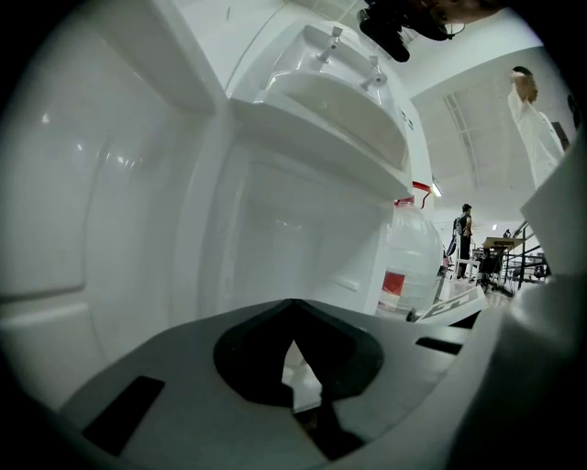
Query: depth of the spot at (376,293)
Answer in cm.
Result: 21.1 cm.
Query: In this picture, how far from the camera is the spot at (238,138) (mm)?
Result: 124 mm.
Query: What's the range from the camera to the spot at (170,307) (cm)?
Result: 7.7 cm.
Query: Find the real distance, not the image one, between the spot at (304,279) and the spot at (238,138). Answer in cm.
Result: 31.7 cm.
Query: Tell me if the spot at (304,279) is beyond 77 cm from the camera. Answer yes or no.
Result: No.
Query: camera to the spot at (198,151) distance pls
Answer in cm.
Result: 8.4 cm.
